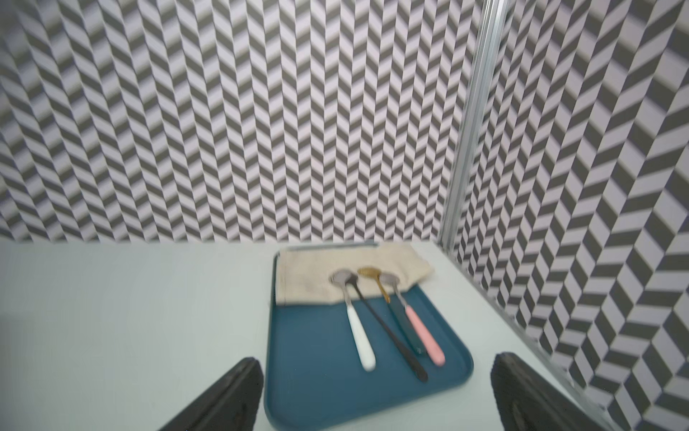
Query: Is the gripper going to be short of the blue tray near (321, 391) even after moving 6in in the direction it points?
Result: No.
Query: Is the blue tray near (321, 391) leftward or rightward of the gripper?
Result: Left.
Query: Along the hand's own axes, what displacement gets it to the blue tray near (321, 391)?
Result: Left 1.4in, then down 6.2in, then forward 3.2in.
